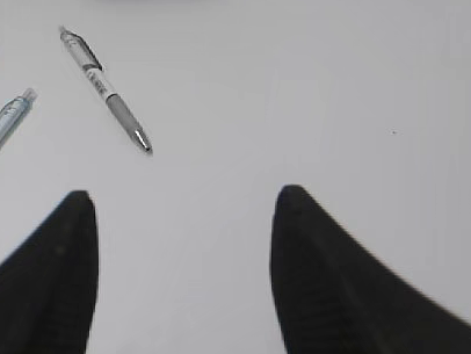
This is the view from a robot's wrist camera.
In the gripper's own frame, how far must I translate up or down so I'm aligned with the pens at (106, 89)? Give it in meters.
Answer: down 0.087 m
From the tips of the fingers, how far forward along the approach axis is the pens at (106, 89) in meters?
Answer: 0.299 m
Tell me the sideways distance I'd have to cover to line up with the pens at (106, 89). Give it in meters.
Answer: left 0.056 m
